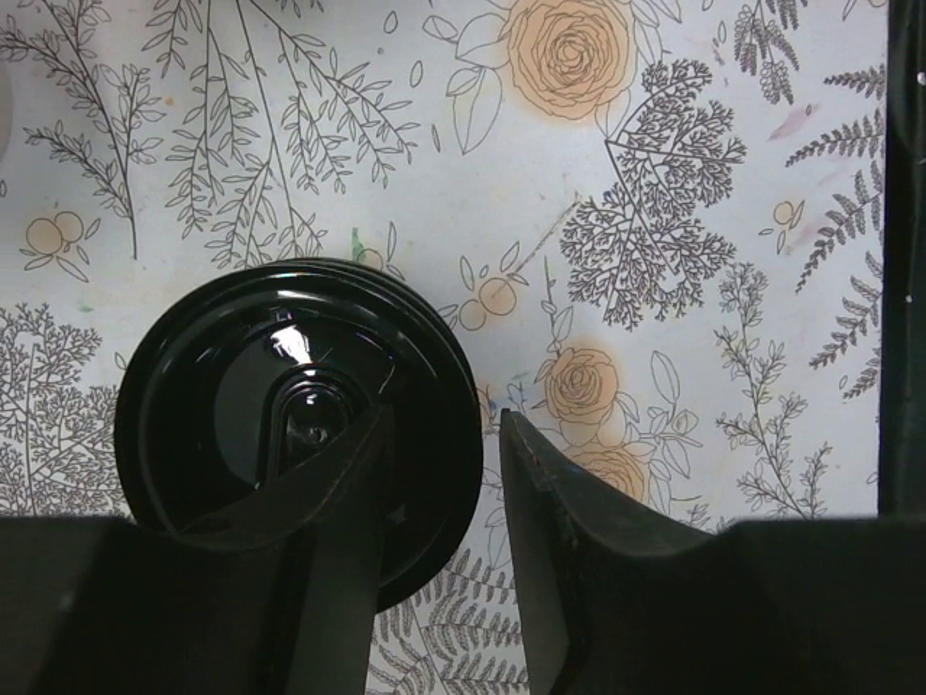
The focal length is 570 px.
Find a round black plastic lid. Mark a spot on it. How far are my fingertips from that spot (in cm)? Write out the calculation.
Where the fingertips would meet: pixel (446, 421), depth ≈ 14.9 cm
Round black plastic lid: pixel (255, 369), depth ≈ 14.7 cm
Forward = object depth − fingertip depth = 14.7 − 14.9 = -0.2 cm
Right of the fingertips ≈ -5.0 cm
Down from the fingertips ≈ -1.4 cm
Straight-line distance = √(forward² + right² + down²) = √((-0.2)² + (-5.0)² + (-1.4)²) = 5.2 cm
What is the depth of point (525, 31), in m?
0.169
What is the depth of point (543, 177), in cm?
17.8
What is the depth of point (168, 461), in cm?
14.0
